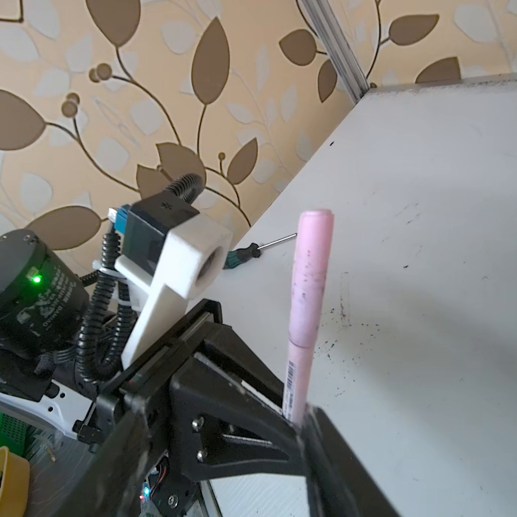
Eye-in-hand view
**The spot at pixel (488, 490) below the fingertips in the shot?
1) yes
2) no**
1

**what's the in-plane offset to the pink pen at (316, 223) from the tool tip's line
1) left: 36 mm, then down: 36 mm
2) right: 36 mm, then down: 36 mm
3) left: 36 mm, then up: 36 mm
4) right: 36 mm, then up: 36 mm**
4

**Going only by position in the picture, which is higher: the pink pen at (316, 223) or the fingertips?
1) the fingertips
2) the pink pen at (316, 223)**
2

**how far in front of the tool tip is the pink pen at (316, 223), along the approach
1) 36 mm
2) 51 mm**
2

